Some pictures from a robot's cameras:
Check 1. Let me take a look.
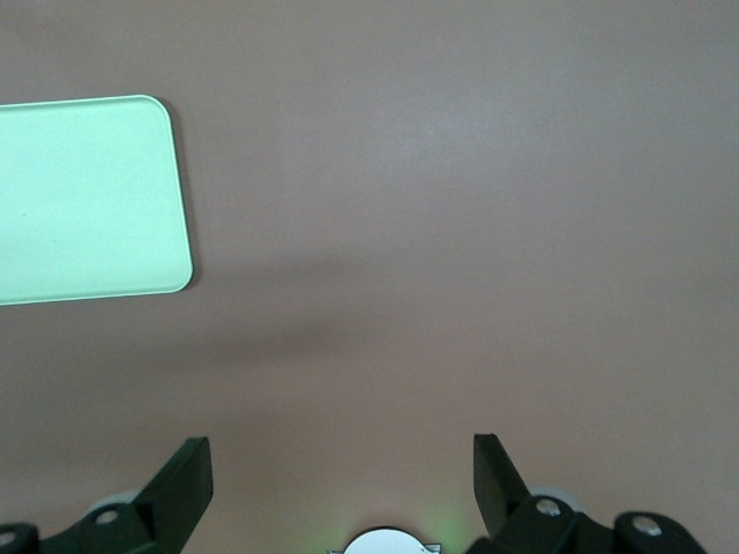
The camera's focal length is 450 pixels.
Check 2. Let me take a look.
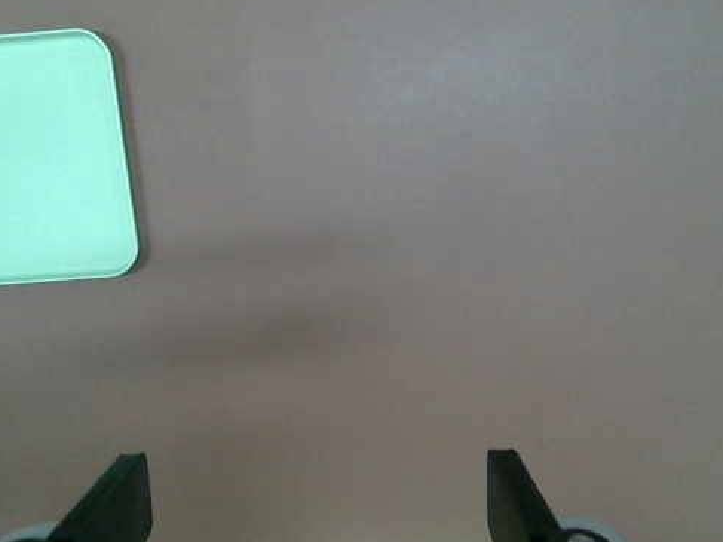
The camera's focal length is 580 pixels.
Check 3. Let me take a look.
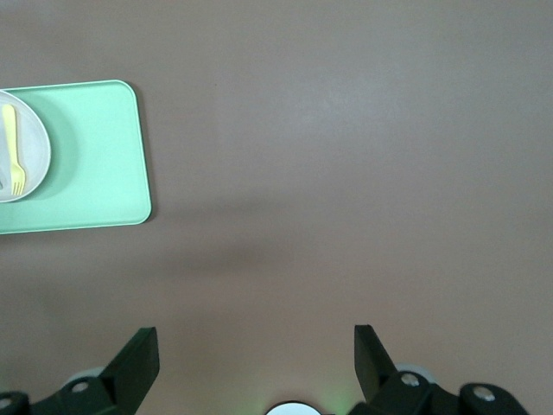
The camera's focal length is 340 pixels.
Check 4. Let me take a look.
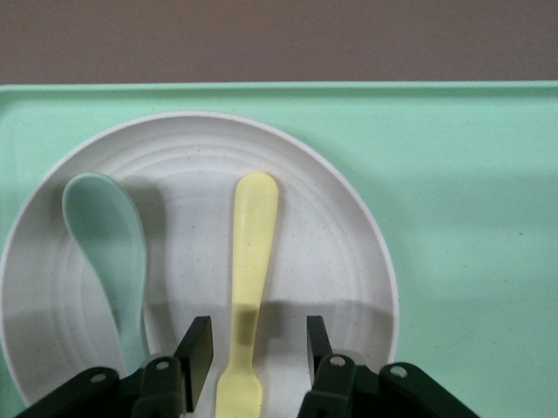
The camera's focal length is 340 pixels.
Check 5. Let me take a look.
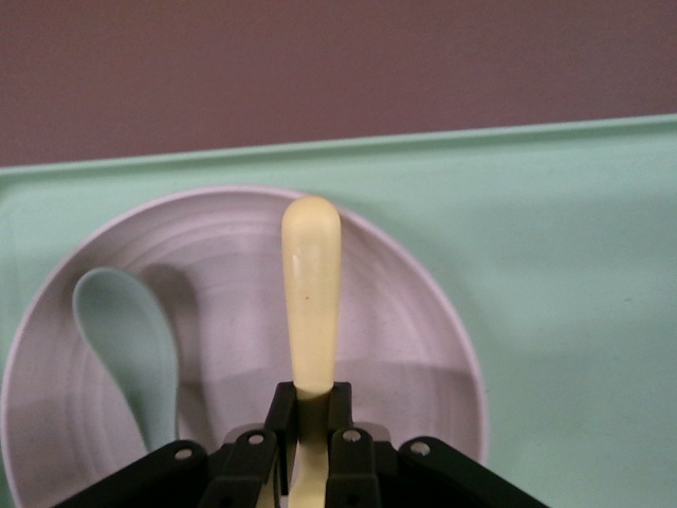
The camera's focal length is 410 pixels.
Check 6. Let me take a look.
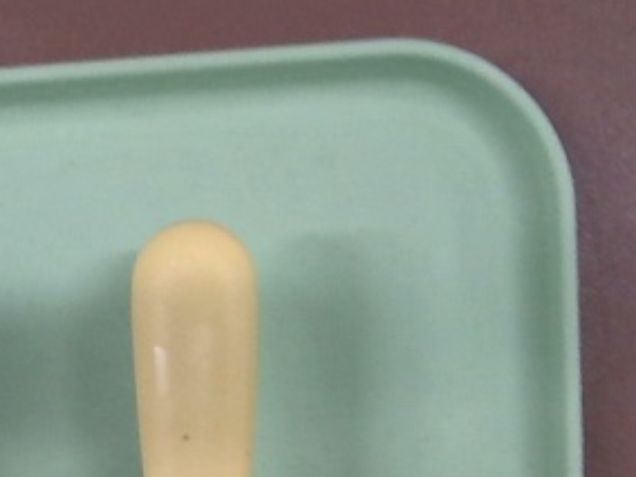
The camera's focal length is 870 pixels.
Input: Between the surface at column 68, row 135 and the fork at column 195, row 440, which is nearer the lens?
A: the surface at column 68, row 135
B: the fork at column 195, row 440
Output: B: the fork at column 195, row 440
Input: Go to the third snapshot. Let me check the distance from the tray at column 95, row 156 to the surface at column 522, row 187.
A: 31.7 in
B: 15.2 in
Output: A: 31.7 in
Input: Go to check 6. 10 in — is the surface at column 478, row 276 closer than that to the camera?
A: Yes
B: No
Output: A: Yes
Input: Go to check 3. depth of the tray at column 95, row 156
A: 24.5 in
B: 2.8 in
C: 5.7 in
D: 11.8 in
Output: A: 24.5 in
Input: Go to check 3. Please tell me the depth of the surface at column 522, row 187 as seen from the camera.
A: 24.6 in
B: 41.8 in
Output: A: 24.6 in
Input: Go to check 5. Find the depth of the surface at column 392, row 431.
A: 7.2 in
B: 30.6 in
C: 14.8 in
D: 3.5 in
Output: A: 7.2 in
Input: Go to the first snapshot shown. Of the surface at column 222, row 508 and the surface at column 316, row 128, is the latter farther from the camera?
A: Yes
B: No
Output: B: No
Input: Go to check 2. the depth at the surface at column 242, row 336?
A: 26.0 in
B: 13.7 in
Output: A: 26.0 in
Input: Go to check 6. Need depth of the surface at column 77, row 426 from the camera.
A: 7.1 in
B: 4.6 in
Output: A: 7.1 in
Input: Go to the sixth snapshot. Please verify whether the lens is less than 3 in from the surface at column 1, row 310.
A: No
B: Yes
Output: A: No
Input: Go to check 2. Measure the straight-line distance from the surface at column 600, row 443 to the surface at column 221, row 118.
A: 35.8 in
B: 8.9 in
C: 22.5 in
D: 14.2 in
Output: C: 22.5 in
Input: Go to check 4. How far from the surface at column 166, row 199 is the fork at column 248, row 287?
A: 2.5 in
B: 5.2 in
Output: A: 2.5 in
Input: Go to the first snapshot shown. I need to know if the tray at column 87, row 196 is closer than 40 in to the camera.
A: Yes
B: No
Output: A: Yes
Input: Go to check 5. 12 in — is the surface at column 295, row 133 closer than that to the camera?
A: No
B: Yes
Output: B: Yes
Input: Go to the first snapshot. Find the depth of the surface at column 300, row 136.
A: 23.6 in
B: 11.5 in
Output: A: 23.6 in
